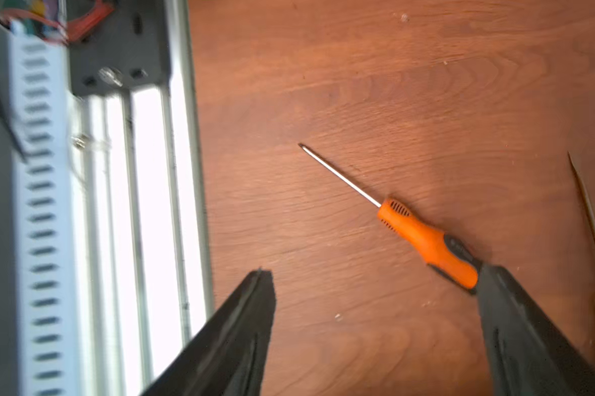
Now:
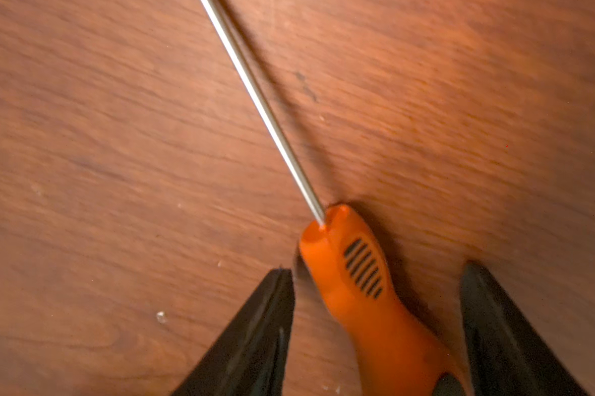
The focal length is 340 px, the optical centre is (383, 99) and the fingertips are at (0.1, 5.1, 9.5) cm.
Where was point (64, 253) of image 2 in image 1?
[286, 310]
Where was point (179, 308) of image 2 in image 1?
[344, 304]
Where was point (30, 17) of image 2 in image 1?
[258, 200]
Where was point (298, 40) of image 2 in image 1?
[345, 154]
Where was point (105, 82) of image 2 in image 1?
[289, 208]
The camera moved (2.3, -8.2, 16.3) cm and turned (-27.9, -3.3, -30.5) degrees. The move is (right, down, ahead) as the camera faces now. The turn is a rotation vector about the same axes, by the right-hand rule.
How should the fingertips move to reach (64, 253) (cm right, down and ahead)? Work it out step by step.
Match in image 1: (286, 310)
Lens distortion: small
Corrected for the turn = (286, 310) rotated by (27.9, 3.3, 30.5) degrees = (276, 67)
Parallax in x = 276 - 64 = 212 px
Pixels from centre = 276 - 383 = -107 px
Depth = (focal length * move right - pixels from centre * move ahead) / parallax = (340 * 2.3 - (-107) * 16.3) / 212 = (782 - (-1744.1)) / 212 = 2526.1 / 212 = 11.9 cm
Right of the camera: about -11.2 cm
Down from the camera: about 5.1 cm
Offset = (right, down, depth) - fingertips = (-11.2, 5.1, 11.9) - (0.1, 5.1, 9.5) = (-11.3, 0.0, 2.4) cm
Between the fingers? no
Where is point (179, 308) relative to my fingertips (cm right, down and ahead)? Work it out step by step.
Match in image 1: (344, 304)
Lens distortion: small
Corrected for the turn = (344, 304) rotated by (27.9, 3.3, 30.5) degrees = (322, 89)
Parallax in y = 89 - 308 = -219 px
Pixels from centre = 89 - 99 = -10 px
Depth = (focal length * move down - pixels from centre * move ahead) / parallax = (340 * (-8.2) - (-10) * 16.3) / (-219) = (-2788 - (-163)) / (-219) = -2625 / (-219) = 12.0 cm
Right of the camera: about -7.2 cm
Down from the camera: about 6.9 cm
Offset = (right, down, depth) - fingertips = (-7.2, 6.9, 12.0) - (0.1, 5.1, 9.5) = (-7.3, 1.8, 2.5) cm
Between the fingers? no
